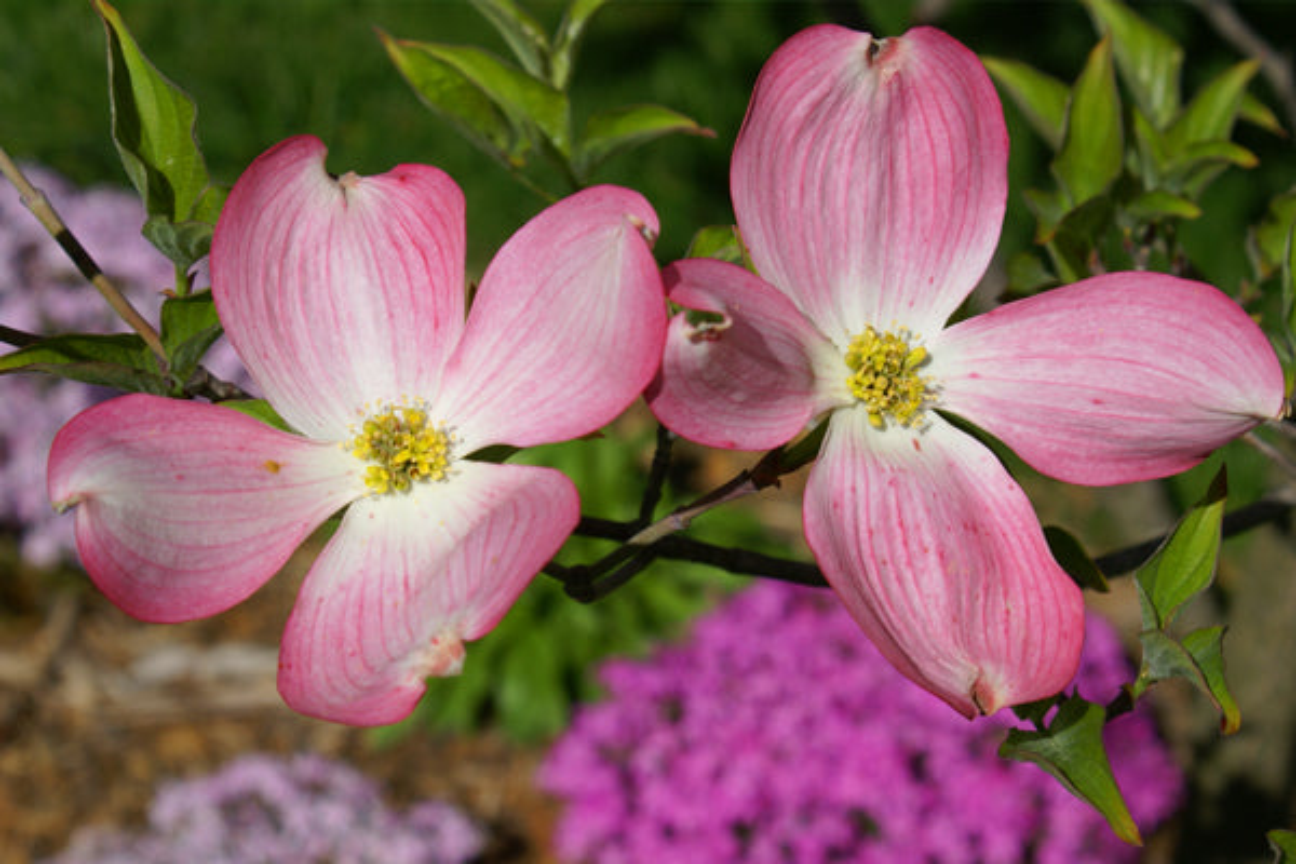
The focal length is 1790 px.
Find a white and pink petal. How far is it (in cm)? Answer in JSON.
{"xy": [1111, 376], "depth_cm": 20.5}
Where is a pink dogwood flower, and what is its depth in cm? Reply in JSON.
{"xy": [891, 357], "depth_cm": 21.8}
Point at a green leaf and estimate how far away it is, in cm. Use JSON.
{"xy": [484, 98], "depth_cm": 23.8}
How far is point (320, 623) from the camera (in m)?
0.197
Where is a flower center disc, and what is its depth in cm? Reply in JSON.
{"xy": [400, 450], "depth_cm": 20.9}
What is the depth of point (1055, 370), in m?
0.211
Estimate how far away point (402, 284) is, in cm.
21.3
